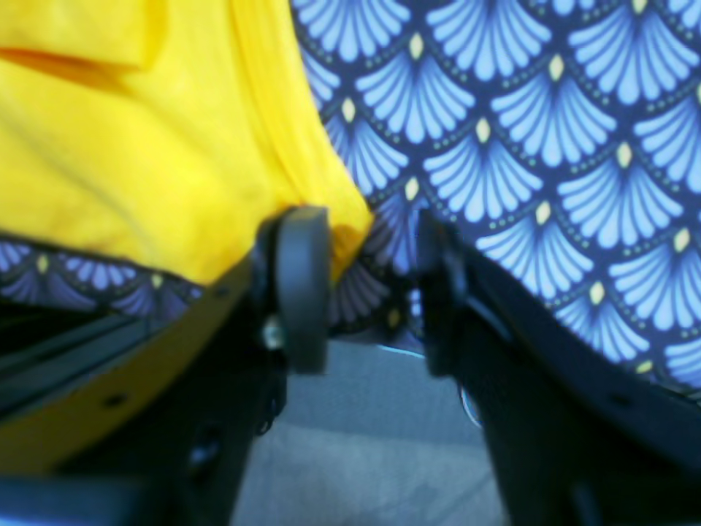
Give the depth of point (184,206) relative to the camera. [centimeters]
11.5cm
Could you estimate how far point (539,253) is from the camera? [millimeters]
116mm
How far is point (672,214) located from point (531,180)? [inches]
1.6in
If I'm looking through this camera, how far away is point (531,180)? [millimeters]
113mm
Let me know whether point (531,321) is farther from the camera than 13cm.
no
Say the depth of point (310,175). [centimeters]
11.3cm
